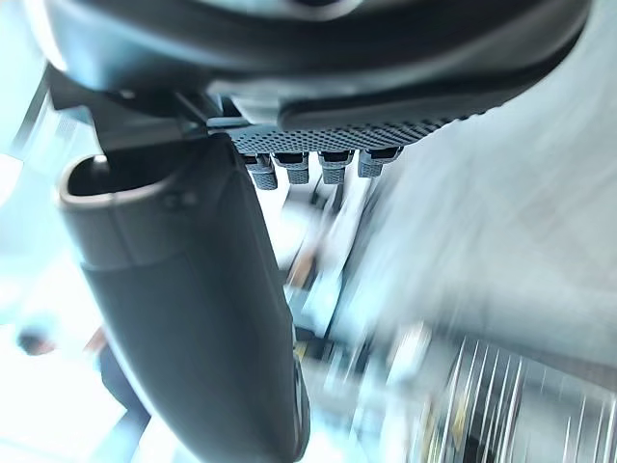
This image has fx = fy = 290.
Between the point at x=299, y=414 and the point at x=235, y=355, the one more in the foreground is the point at x=235, y=355.
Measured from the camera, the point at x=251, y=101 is 5.3cm away.
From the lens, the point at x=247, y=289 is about 6.6cm away.
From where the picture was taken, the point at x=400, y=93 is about 5.0cm away.
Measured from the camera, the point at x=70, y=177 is 5.5cm away.
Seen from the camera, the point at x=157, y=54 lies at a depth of 4.2cm.
